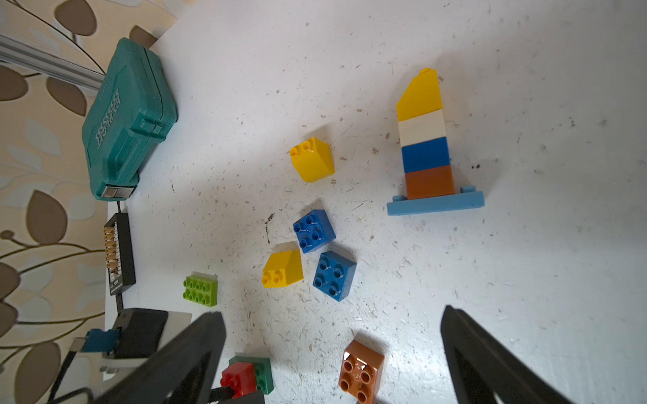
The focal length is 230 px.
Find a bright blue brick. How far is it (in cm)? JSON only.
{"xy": [335, 268], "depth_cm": 20.7}
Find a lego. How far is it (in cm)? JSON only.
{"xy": [311, 156], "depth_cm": 22.3}
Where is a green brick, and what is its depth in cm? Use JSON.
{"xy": [261, 362], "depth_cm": 26.0}
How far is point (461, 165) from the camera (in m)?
0.186
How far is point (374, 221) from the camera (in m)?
0.216
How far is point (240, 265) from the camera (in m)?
0.299
